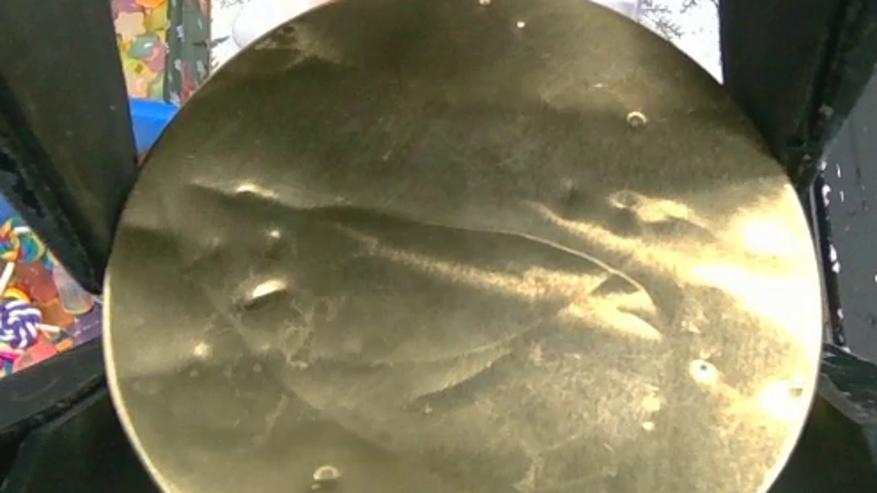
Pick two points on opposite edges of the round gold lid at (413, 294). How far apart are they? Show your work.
Actual span ≈ 7.9 cm
Edge pixels: (107, 294), (819, 294)
Span in the image = 819 − 107 = 712 px
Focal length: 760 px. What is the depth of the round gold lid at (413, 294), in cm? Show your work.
Distance from the camera = focal length × actual span ÷ span in the image = 760 × 7.9 ÷ 712 = 8.4 cm
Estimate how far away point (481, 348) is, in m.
0.082
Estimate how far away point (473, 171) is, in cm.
9.2
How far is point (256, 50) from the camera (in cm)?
10.0
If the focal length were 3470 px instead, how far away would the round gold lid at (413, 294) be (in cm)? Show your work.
Distance from the camera = focal length × actual span ÷ span in the image = 3470 × 7.9 ÷ 712 = 38.5 cm
